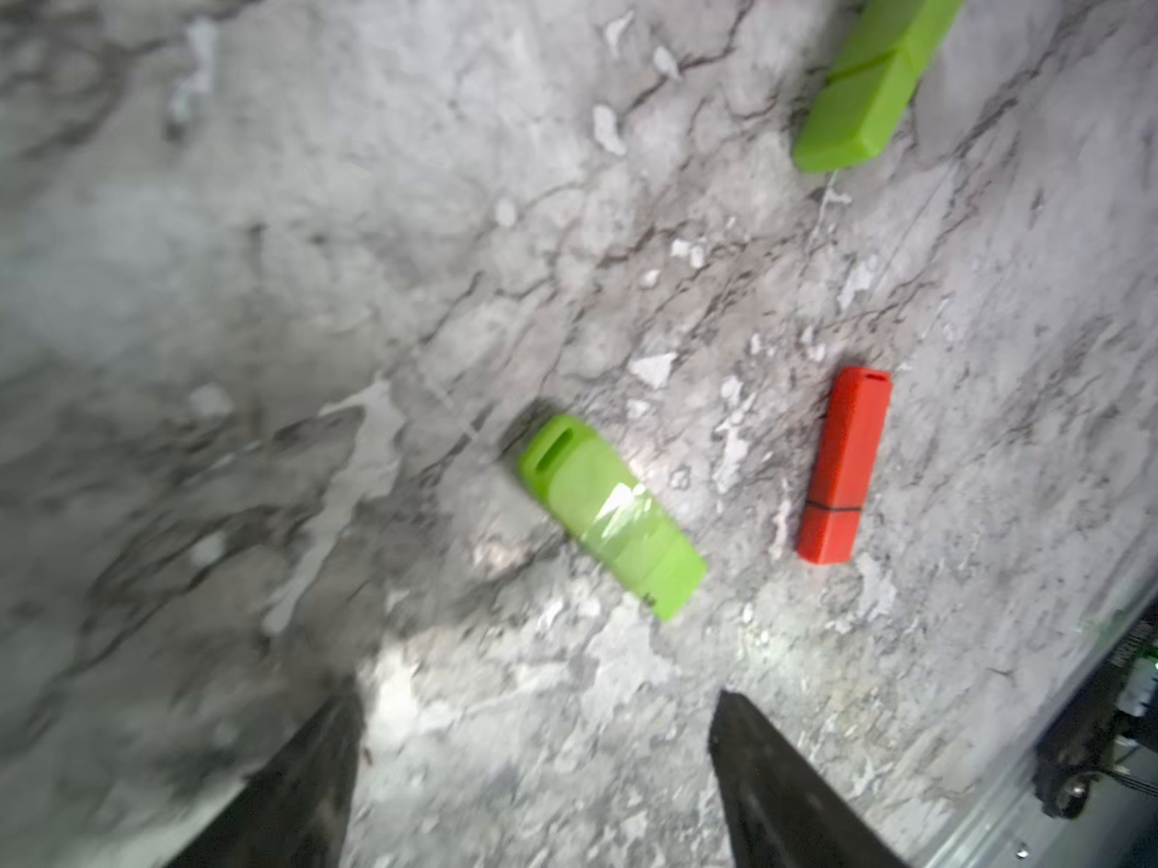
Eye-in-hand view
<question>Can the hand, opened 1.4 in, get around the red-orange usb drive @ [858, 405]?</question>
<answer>yes</answer>
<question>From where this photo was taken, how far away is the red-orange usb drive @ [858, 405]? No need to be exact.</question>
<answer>14 cm or so.</answer>
